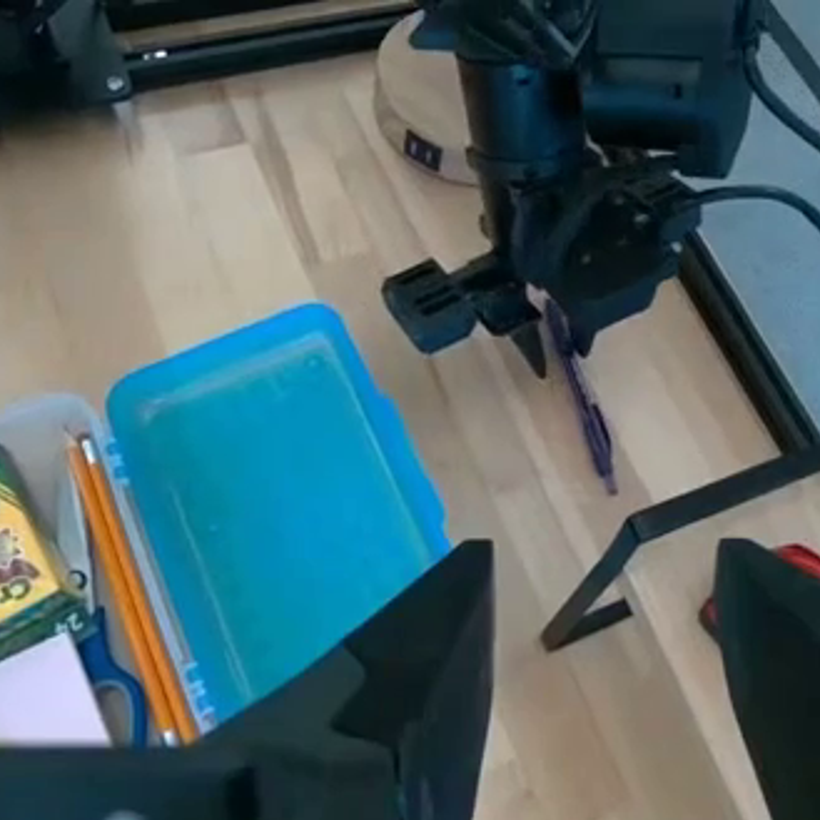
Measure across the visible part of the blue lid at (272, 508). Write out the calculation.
True size ≈ 14.4 cm
Opposite edges: (154, 556), (413, 451)
Size in pixels = √((413 - 154)² + (556 - 451)²) = 279 px
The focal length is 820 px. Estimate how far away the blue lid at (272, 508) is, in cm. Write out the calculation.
Depth = focal length · true size / size in pixels = 820 · 14.4 / 279 = 42.3 cm
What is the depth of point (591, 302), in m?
0.388
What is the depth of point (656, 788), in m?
0.436
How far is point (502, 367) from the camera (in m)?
0.514
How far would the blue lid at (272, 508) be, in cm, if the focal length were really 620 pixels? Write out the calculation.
Depth = focal length · true size / size in pixels = 620 · 14.4 / 279 = 32.0 cm
